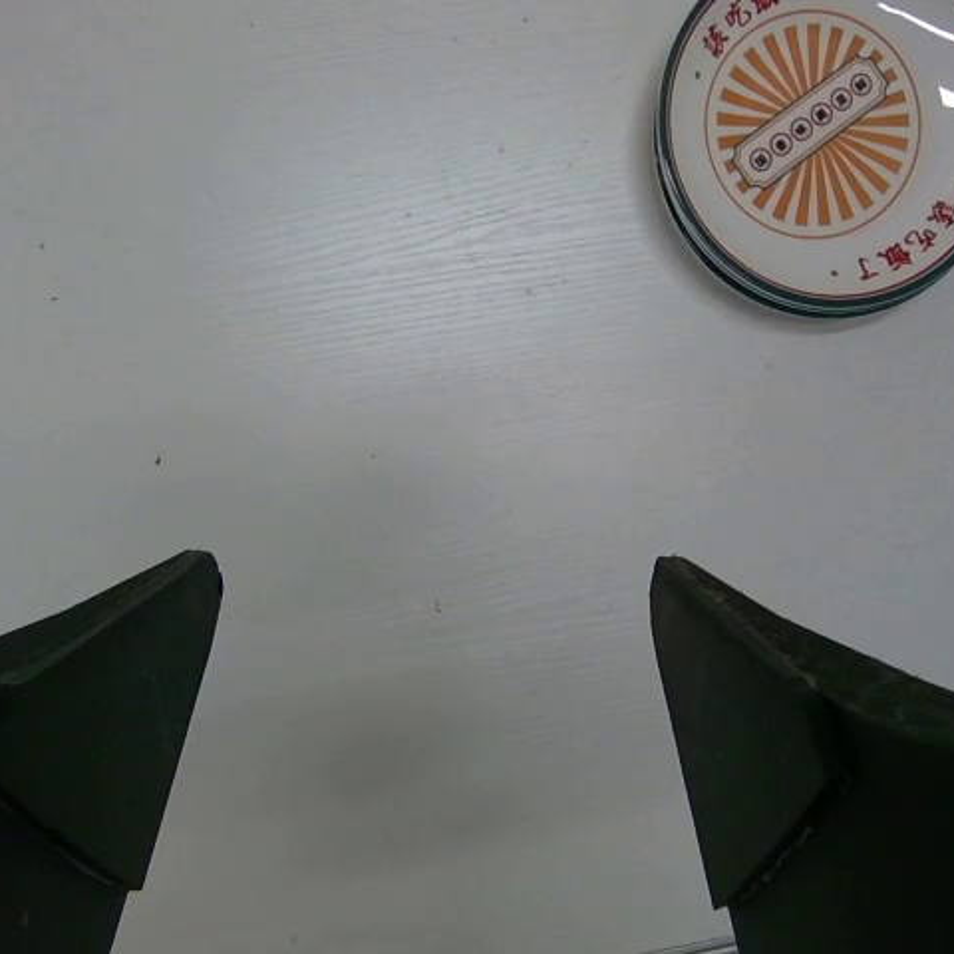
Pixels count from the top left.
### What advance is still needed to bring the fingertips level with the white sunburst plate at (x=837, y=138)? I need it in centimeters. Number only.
30.0

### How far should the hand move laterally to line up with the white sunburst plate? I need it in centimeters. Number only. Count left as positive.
-19.4

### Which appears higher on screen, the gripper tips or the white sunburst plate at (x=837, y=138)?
the white sunburst plate at (x=837, y=138)

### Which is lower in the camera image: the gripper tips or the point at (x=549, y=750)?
the point at (x=549, y=750)

